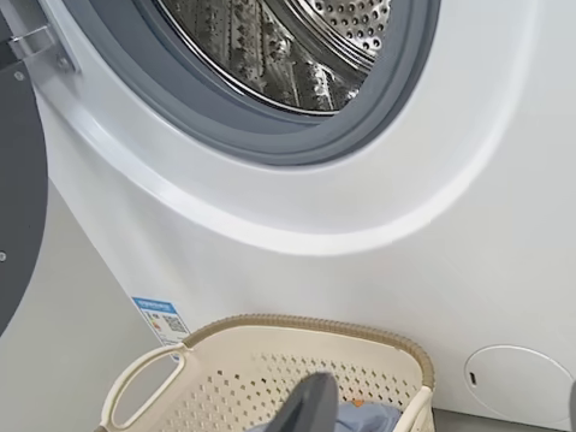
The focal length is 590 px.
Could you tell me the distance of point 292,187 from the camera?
1.683 feet

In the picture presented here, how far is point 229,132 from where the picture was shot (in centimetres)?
51.8

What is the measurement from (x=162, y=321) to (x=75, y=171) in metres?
0.191

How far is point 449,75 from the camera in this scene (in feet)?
1.239

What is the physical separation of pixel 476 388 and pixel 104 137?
0.402 meters

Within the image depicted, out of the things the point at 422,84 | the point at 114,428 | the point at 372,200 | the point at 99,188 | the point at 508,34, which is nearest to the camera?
the point at 508,34

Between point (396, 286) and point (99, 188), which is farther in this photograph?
point (99, 188)

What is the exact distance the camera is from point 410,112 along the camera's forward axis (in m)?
0.411

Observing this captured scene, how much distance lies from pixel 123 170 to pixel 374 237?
244mm

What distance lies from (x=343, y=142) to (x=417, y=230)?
3.34 inches

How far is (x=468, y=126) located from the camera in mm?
386

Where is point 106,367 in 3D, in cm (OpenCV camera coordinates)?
(-23.7, 20.3, 84.8)

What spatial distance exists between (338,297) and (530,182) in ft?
0.744

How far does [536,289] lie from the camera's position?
16.15 inches

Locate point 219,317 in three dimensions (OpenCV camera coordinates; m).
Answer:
(-0.071, 0.108, 0.659)

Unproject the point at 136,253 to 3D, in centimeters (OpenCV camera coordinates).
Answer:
(-15.1, 4.0, 66.1)

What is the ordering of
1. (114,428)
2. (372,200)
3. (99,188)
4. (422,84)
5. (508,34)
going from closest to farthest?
(508,34), (422,84), (372,200), (114,428), (99,188)

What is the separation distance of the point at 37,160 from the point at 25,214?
0.046 metres

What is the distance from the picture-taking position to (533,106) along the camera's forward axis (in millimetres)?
338

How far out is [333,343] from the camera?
0.563 metres

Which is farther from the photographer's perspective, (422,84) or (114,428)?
(114,428)

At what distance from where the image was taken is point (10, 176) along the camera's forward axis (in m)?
0.542

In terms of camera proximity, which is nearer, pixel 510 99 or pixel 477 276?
pixel 510 99
